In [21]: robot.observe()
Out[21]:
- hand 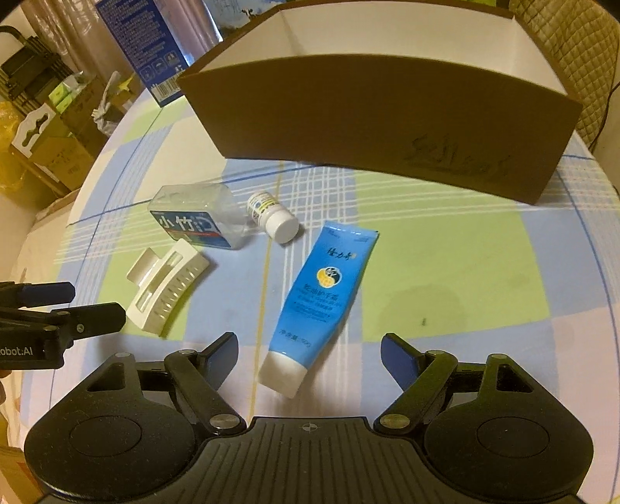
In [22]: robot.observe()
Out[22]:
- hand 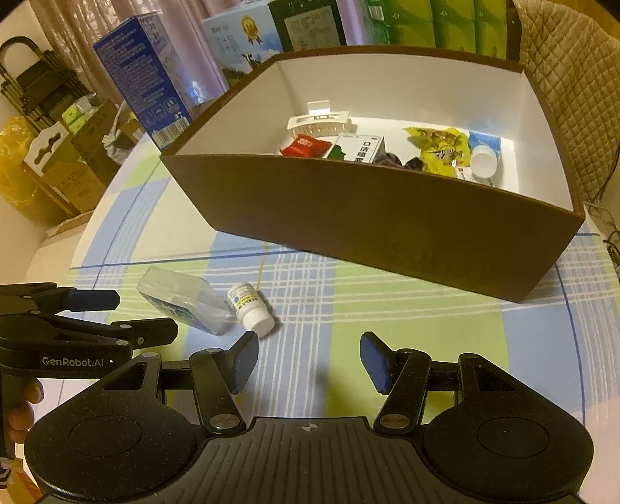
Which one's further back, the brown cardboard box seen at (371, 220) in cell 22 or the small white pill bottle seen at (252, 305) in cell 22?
The small white pill bottle
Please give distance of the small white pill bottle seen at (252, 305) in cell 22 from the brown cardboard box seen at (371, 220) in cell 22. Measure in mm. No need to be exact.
121mm
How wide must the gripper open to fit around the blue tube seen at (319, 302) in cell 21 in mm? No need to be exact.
44mm
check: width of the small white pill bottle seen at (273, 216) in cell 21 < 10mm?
No
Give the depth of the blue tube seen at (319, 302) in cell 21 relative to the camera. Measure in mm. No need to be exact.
200mm
